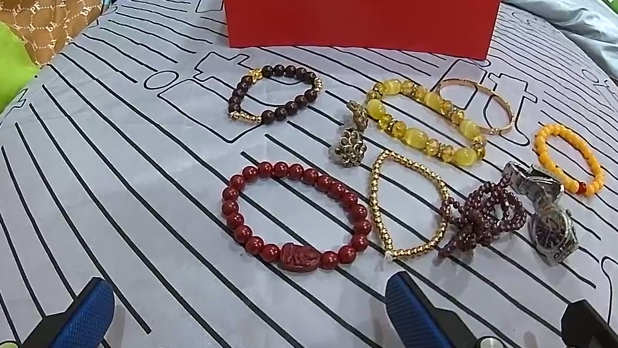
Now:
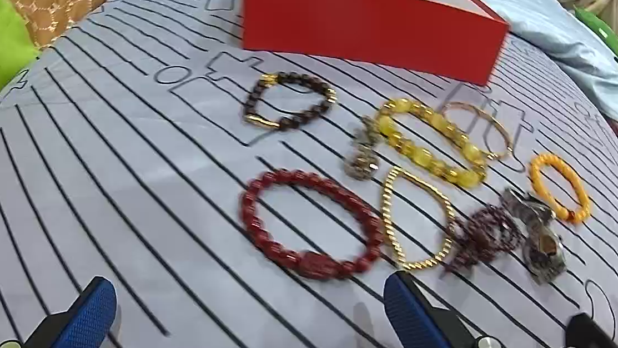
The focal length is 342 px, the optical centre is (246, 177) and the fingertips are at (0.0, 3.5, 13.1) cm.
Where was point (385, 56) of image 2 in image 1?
[376, 40]
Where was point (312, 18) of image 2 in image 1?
[298, 8]
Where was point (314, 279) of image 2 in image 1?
[297, 272]
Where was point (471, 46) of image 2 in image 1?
[466, 20]
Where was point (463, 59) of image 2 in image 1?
[458, 34]
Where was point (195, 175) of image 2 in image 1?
[179, 175]
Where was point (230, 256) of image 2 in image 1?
[212, 253]
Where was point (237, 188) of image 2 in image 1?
[220, 185]
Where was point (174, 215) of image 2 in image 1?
[159, 216]
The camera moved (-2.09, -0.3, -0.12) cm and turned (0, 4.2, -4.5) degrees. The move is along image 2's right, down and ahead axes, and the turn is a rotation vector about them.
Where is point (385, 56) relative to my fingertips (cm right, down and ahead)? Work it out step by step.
In image 1: (376, 40)
Lens distortion: significant, but it mostly cancels in the depth
Corrected for the turn = (376, 40) rotated by (0, -4.2, 4.5) degrees = (358, 53)
Parallax in x = 358 − 385 = -27 px
Pixels from centre = 358 − 246 = 112 px
Depth = (focal length × move right − pixels from centre × move ahead) / parallax = (342 × (-2.09) − 112 × (-0.12)) / (-27) = (-714.78 − (-13.44)) / (-27) = -701.34 / (-27) = 26.0 cm
Right of the camera ≈ 11.7 cm
Down from the camera ≈ -10.2 cm
From the fingertips = (right, down, depth) − fingertips = (11.7, -10.2, 26.0) − (0.0, 3.5, 13.1) = (11.7, -13.7, 12.9) cm
Between the fingers? no
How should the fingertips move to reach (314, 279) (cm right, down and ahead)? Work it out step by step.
In image 1: (297, 272)
Lens distortion: small
Corrected for the turn = (297, 272) rotated by (0, -4.2, 4.5) degrees = (264, 274)
Parallax in x = 264 − 314 = -50 px
Pixels from centre = 264 − 246 = 18 px
Depth = (focal length × move right − pixels from centre × move ahead) / parallax = (342 × (-2.09) − 18 × (-0.12)) / (-50) = (-714.78 − (-2.16)) / (-50) = -712.62 / (-50) = 14.3 cm
Right of the camera ≈ 3.0 cm
Down from the camera ≈ 4.4 cm
From the fingertips = (right, down, depth) − fingertips = (3.0, 4.4, 14.3) − (0.0, 3.5, 13.1) = (3.0, 0.9, 1.2) cm
Between the fingers? maybe
